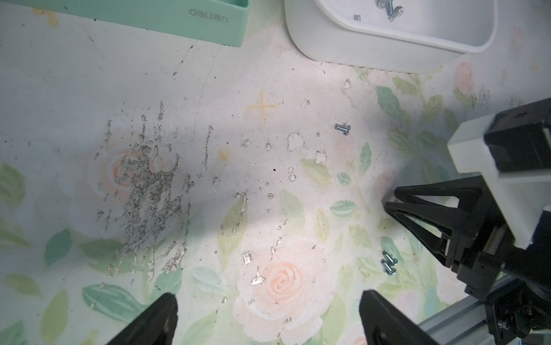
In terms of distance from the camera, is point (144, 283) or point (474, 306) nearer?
point (144, 283)

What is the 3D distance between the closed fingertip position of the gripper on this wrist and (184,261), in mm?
118

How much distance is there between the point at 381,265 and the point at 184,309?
23.0 centimetres

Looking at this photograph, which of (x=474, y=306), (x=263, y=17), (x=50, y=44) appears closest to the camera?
(x=50, y=44)

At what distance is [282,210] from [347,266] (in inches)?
4.11

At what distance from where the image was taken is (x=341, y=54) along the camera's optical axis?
20.7 centimetres

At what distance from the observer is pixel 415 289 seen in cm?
26.0

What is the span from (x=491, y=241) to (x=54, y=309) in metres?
0.365

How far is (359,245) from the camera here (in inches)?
9.29

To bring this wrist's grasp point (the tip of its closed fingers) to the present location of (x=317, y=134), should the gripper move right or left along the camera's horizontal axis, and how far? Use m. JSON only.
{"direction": "right", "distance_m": 0.054}

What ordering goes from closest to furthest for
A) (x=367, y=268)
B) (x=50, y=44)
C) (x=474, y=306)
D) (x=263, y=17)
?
(x=50, y=44), (x=263, y=17), (x=367, y=268), (x=474, y=306)

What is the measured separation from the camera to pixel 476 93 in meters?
0.306

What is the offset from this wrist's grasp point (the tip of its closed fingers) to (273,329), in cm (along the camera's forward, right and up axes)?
(10.8, 0.4, -9.3)

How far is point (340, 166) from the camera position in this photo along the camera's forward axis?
23.1cm

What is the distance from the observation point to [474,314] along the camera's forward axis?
11.41 inches

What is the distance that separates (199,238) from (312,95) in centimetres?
18.8

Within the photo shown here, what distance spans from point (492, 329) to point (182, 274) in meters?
0.455

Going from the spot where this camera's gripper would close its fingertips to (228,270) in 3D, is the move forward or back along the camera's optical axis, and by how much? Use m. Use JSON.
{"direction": "forward", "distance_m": 0.096}

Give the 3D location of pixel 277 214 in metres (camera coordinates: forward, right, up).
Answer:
(0.207, 0.008, -0.032)

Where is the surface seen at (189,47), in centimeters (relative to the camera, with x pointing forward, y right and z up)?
(18.7, -7.8, 12.2)

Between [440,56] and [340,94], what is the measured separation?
114mm

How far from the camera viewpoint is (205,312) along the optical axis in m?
0.184

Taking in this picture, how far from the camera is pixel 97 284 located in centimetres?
16.1

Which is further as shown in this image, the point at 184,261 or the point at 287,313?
the point at 287,313

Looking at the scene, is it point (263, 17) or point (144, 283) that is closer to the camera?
point (144, 283)

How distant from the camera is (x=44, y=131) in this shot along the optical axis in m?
0.154

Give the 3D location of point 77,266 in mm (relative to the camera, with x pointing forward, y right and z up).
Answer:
(158, -158, -64)
